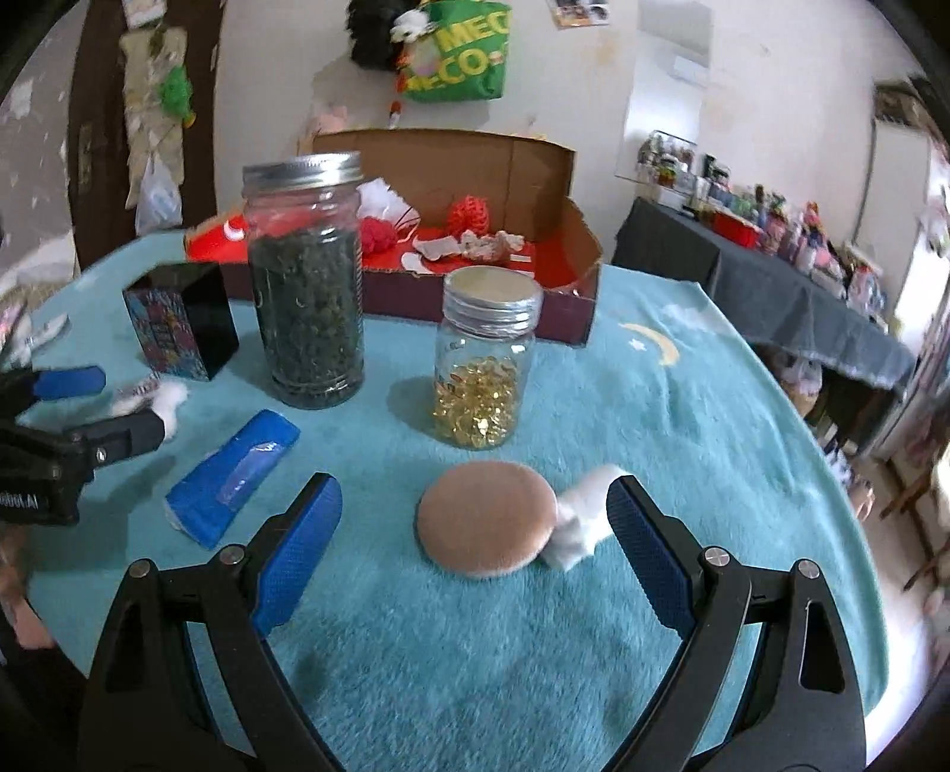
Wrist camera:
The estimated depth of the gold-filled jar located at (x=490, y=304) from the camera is 13.3 cm.
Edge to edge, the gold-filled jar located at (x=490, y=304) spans 4.2 cm.
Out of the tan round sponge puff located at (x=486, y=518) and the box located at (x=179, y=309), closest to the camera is the tan round sponge puff.
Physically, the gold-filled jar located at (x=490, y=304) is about 8.5 cm in length.
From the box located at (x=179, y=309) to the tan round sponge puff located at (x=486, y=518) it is 19.7 cm.
